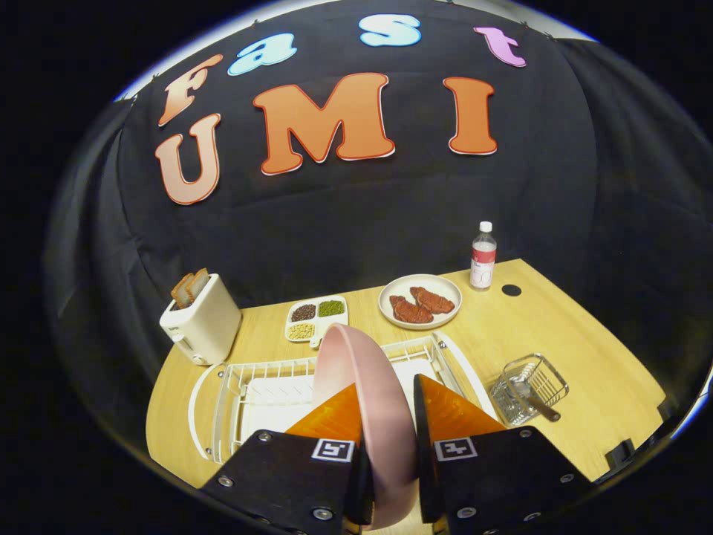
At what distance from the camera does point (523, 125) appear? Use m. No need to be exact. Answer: Estimated at 0.47 m.
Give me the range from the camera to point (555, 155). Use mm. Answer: About 493 mm from the camera.
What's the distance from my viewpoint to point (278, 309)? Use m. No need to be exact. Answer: Estimated at 0.63 m.
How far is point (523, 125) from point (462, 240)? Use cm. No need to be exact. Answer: The distance is about 48 cm.
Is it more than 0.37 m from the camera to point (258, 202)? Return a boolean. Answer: True
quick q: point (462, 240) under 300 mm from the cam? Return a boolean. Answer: False
